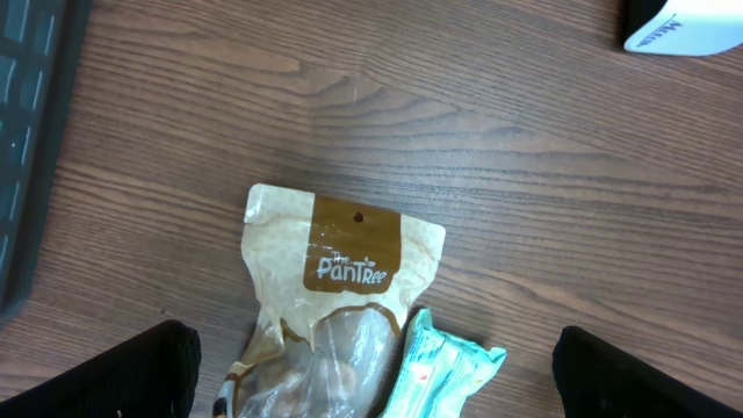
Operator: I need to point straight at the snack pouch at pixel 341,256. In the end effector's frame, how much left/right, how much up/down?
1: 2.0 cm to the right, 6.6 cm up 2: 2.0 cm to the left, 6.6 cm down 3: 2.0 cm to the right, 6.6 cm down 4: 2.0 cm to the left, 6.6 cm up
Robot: 2
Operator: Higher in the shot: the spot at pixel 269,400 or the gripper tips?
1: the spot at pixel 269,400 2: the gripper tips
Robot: 2
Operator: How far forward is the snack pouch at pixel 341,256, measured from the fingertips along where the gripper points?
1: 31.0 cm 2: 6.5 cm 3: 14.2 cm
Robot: 3
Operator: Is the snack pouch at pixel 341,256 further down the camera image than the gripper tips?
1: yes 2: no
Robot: 2
